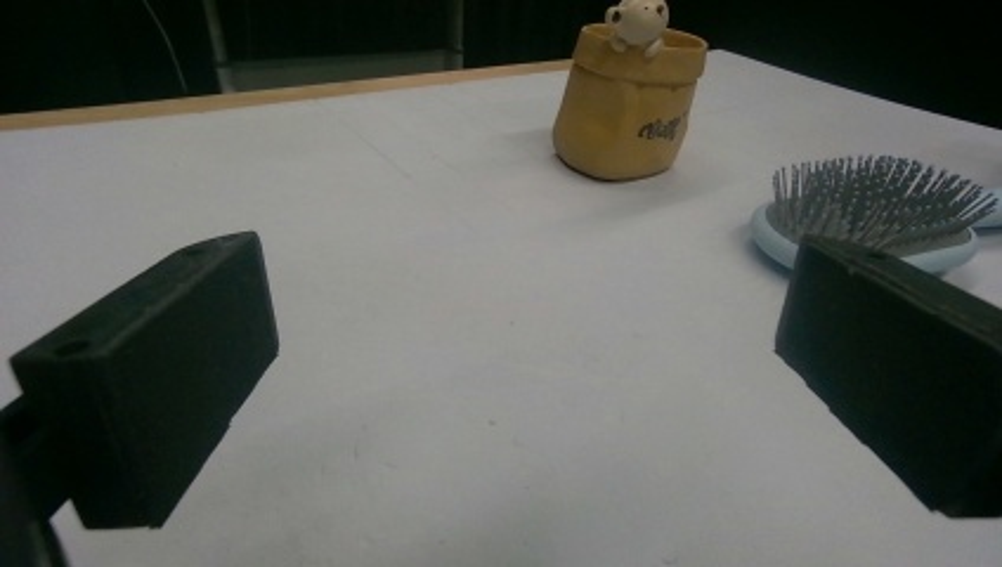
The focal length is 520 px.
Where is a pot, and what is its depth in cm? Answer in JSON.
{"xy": [632, 107], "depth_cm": 28.7}
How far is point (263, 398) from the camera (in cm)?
16.3
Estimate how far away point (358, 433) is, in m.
0.155
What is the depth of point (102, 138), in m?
0.307
